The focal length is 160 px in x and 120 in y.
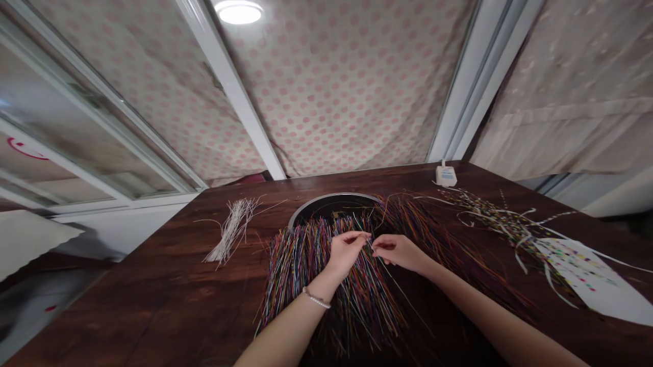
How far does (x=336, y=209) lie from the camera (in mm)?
514

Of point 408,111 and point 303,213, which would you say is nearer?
point 303,213

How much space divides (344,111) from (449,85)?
1.274ft

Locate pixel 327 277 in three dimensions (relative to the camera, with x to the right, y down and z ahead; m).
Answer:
(-0.005, 0.206, 0.272)

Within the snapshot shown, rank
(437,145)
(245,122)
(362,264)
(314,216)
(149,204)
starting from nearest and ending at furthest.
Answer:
(362,264)
(314,216)
(245,122)
(437,145)
(149,204)

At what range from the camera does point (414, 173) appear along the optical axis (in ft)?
2.243

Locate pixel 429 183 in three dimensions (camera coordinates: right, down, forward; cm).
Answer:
(35.8, -1.1, 58.9)

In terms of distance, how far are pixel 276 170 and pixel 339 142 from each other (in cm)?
33.0

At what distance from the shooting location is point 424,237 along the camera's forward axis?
14.93 inches

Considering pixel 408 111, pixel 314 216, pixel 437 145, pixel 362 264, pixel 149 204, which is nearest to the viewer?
pixel 362 264

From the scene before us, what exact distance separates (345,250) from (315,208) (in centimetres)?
24.7

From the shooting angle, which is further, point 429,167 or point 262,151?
point 429,167

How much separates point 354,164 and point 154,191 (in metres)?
1.094

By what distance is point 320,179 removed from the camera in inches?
29.50

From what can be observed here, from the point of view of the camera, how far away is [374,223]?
44.5cm

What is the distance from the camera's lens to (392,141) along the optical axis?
2.478 feet

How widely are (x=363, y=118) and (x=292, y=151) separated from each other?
13.84 inches

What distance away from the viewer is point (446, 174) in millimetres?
586

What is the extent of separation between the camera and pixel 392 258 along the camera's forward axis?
29.9cm

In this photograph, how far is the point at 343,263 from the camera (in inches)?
11.24

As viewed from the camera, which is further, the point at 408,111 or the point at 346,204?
the point at 408,111

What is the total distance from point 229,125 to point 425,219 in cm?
80.0

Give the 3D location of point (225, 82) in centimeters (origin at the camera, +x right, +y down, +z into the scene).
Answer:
(-31.6, -40.7, 48.0)
